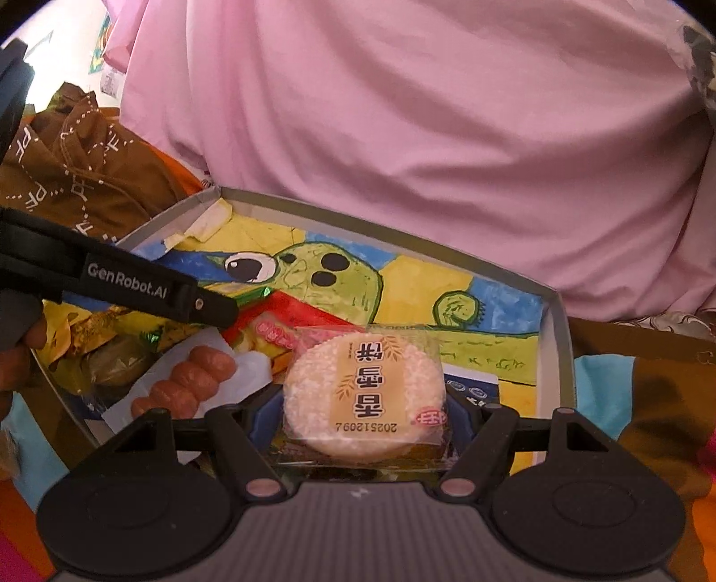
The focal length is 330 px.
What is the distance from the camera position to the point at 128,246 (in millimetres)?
232

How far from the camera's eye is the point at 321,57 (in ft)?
0.89

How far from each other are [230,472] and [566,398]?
179 millimetres

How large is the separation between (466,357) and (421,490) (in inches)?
6.77

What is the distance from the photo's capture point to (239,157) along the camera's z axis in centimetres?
31.9

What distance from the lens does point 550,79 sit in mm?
226

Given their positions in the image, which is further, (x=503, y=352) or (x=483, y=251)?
(x=483, y=251)

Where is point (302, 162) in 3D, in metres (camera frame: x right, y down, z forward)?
(-0.059, -0.150, 0.309)

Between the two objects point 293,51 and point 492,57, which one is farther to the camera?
point 293,51

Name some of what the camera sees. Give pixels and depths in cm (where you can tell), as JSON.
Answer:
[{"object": "box", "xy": [561, 323], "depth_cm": 21.0}, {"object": "sausage pack", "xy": [188, 381], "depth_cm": 14.8}, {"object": "round rice cracker", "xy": [365, 381], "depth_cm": 12.7}, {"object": "green-gold wrapped snack", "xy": [142, 323], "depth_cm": 16.8}, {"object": "blue packet", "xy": [474, 389]}, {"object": "red packet", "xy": [295, 313], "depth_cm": 22.0}]

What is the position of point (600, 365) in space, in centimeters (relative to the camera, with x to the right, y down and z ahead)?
(15.5, 3.6, 17.2)

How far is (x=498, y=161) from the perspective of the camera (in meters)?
0.26

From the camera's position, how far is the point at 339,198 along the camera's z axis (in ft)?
1.02

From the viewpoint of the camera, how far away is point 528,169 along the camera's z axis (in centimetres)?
25.1

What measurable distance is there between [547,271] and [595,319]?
6.7 centimetres

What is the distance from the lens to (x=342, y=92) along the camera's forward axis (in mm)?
276

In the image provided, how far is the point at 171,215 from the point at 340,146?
0.572ft

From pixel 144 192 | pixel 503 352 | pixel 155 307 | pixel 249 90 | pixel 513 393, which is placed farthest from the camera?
pixel 249 90
